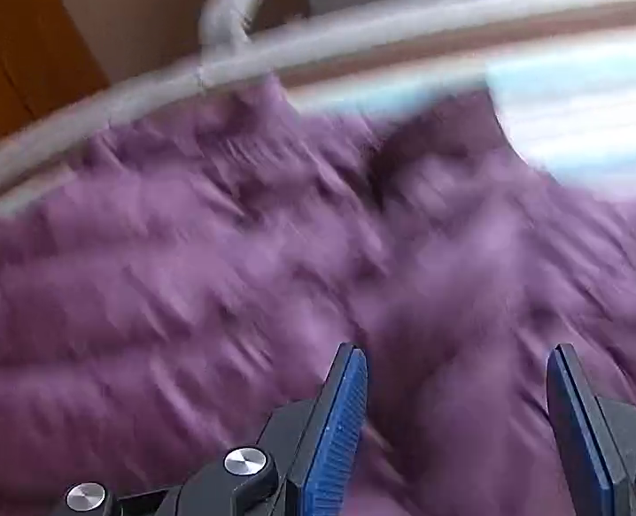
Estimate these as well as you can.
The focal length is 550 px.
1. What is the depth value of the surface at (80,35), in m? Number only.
1.714
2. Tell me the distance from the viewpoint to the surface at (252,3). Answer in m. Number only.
0.816
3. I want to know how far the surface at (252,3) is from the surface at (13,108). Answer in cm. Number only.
102.9
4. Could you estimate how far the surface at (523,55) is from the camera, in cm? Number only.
34.8
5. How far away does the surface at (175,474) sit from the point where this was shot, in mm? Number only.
180
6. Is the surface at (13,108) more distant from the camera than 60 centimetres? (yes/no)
Yes
